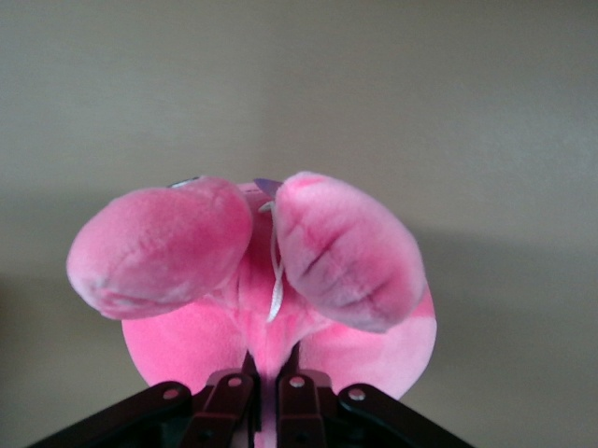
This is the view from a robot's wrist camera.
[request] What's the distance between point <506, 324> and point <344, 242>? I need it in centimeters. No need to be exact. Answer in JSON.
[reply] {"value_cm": 32}
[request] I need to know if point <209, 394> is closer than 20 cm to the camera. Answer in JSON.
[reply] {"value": true}
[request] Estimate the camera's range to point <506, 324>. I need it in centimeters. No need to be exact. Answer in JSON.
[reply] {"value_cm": 35}
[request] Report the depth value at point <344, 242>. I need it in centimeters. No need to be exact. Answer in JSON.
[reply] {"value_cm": 10}
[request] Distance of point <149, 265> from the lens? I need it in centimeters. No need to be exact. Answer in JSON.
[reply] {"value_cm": 10}
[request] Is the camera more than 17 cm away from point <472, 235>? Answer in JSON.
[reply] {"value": true}
